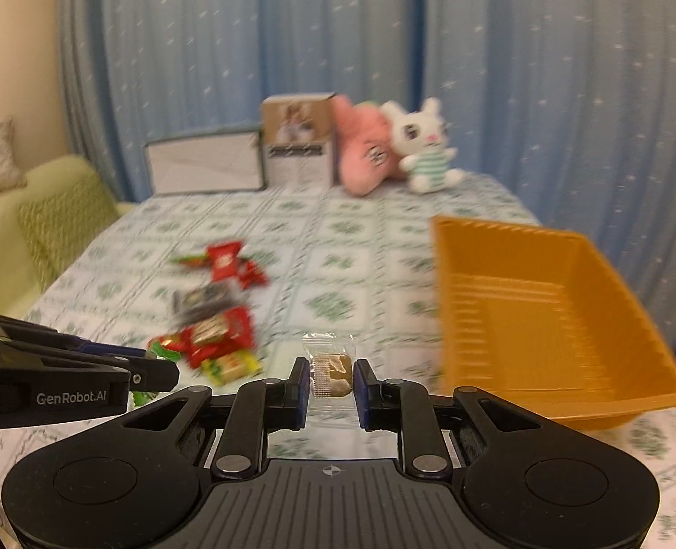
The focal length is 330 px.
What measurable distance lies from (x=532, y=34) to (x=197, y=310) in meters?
0.914

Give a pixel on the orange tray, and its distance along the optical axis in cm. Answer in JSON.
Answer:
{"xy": [556, 318], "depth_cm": 31.1}

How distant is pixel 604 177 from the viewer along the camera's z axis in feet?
2.105

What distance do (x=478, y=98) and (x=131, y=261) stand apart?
2.558ft

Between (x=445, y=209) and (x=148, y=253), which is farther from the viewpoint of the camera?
(x=445, y=209)

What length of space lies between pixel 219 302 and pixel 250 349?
7.1cm

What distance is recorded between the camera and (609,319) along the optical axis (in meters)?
0.254

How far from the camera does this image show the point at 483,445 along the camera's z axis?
0.061 m

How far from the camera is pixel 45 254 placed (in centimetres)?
87.8

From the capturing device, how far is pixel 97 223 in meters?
1.032

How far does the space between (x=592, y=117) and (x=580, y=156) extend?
11.3 centimetres

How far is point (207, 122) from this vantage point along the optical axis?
95.9 centimetres

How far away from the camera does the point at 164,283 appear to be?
381 mm

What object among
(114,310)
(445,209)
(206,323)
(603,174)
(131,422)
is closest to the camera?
(131,422)

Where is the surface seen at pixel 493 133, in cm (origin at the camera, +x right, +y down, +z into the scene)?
(39.3, -35.8, 72.8)

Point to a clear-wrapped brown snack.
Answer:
[331,374]

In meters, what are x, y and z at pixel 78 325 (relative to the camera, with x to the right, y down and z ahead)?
(-0.312, 0.058, 0.312)

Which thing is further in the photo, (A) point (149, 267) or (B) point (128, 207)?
(B) point (128, 207)

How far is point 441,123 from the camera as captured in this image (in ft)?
1.864
